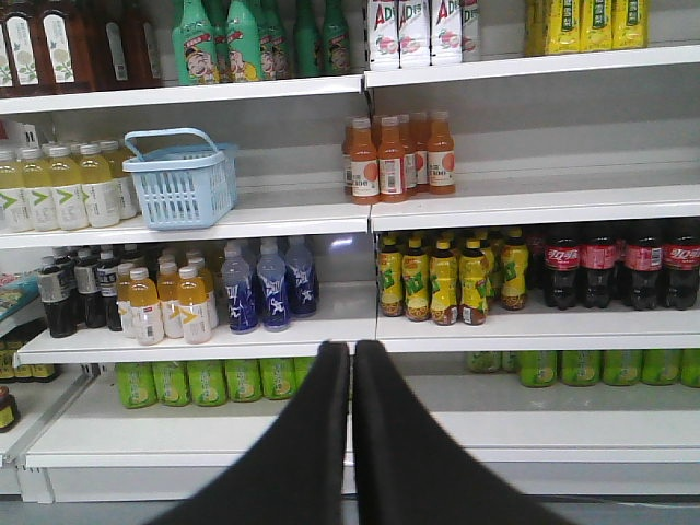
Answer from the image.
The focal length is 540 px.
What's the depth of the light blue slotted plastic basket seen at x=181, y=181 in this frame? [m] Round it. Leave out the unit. 1.1
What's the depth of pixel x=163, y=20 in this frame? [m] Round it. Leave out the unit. 1.4
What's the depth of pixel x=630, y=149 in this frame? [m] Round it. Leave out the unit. 1.4
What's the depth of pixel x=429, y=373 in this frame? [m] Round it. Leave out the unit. 1.6
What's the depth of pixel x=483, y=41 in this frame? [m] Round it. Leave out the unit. 1.4
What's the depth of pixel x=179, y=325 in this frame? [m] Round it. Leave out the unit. 1.3
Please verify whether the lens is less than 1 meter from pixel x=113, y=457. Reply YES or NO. NO
